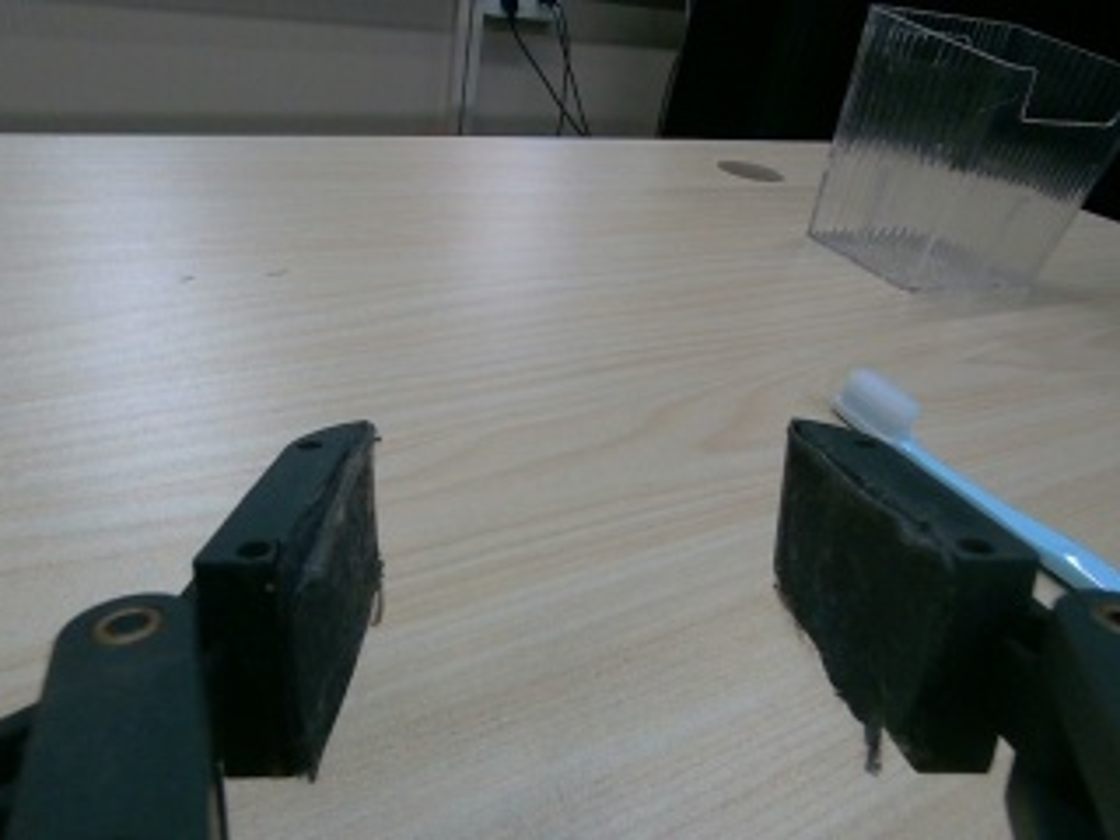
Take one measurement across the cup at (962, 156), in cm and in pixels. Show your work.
Physical size ≈ 12.6 cm
Endpoints: (842, 116), (1087, 198)
Size in pixels = √((1087 - 842)² + (198 - 116)²) = 258 px
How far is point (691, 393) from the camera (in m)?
0.263
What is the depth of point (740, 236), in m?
0.416
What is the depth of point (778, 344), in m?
0.306
